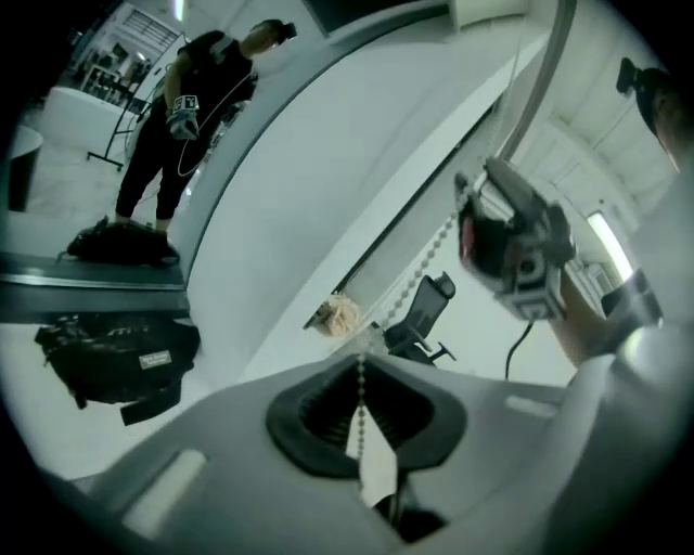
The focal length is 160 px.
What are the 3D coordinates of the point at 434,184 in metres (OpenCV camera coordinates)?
(0.488, -0.532, 0.838)

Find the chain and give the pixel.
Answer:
[362,374]

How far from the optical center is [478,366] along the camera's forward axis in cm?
177.2

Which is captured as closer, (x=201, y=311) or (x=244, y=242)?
(x=244, y=242)

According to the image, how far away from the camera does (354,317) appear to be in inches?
33.48

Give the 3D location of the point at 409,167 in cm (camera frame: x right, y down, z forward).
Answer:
(6.7, -12.5, 16.5)

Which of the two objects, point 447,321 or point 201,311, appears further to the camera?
point 447,321

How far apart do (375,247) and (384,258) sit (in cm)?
8.3

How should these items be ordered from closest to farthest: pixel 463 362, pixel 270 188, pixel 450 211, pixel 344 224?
pixel 344 224 < pixel 270 188 < pixel 450 211 < pixel 463 362

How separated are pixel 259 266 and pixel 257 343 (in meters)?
0.12

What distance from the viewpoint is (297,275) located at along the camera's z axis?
0.623ft

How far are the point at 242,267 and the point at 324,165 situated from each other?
196 mm

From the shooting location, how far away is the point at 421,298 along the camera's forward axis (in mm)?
1167

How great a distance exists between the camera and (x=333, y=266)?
0.675 ft

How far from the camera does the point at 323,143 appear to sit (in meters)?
0.19

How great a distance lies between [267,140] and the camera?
24.6 centimetres

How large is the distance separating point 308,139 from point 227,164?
0.28 metres

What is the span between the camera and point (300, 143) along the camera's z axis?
0.21 meters
